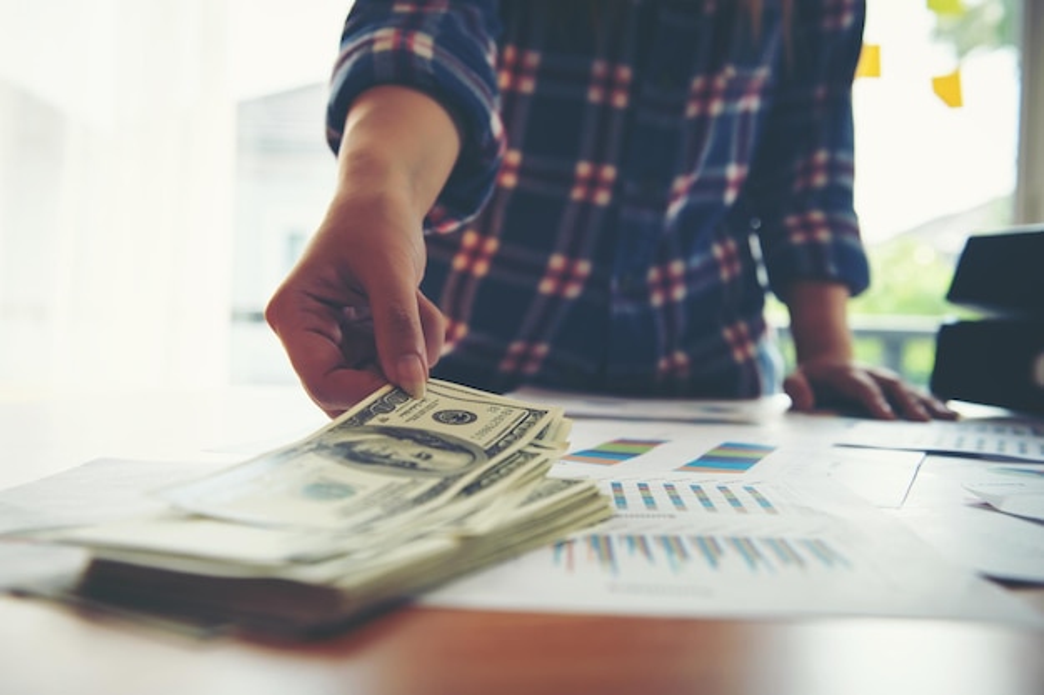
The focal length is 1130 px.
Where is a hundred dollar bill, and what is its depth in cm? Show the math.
Pixel: (376, 460)
Edge pixels: (179, 507), (559, 414)
Span in the image = sqrt((559 - 179)^2 + (507 - 414)^2) = 391 px
Physical span ≈ 11.0 cm
Distance = focal length * physical span / span in the image = 1130 * 11.0 / 391 = 31.8 cm
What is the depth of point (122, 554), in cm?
24.6
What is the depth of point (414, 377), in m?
0.377
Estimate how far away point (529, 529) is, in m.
0.280
